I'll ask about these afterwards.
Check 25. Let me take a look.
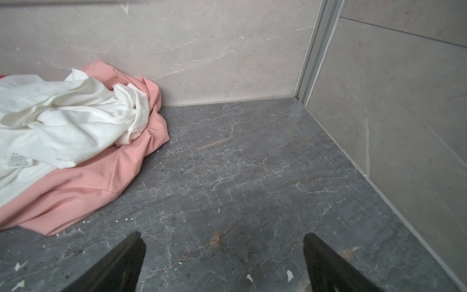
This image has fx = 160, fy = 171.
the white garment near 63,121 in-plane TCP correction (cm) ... 23 left; 1 up
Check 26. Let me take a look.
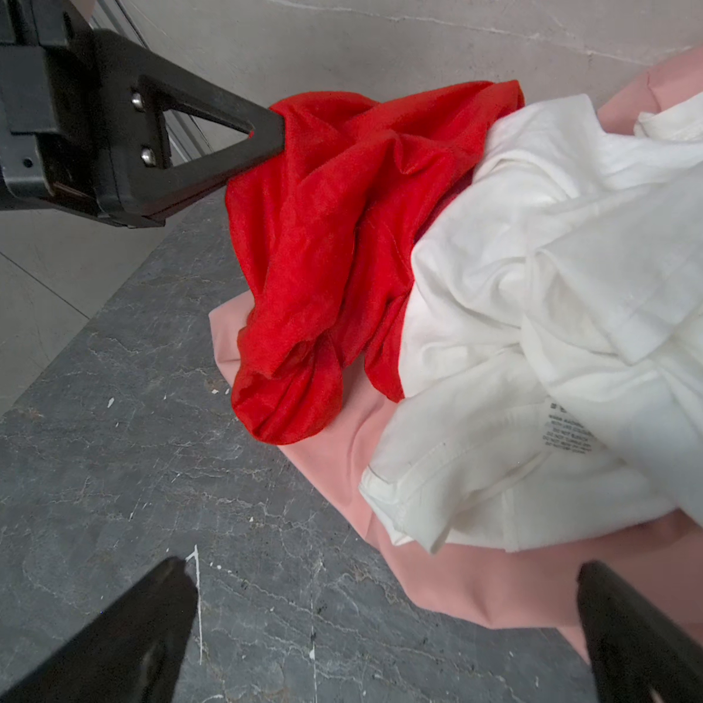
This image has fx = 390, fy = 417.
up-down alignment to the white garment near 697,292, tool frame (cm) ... 4 up
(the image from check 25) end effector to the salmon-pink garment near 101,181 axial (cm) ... 13
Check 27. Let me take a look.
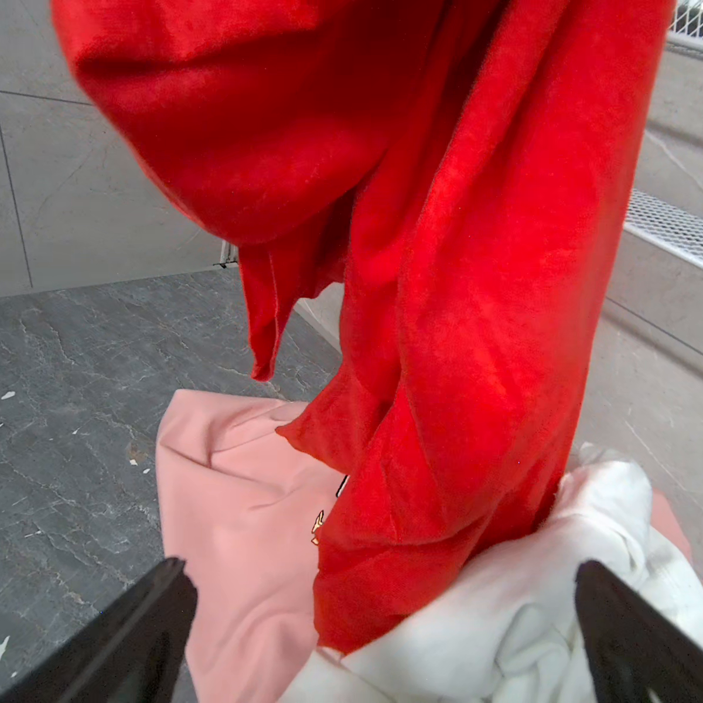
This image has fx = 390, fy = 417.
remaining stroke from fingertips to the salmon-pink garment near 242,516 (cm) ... 16
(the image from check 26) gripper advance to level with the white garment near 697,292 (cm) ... 8
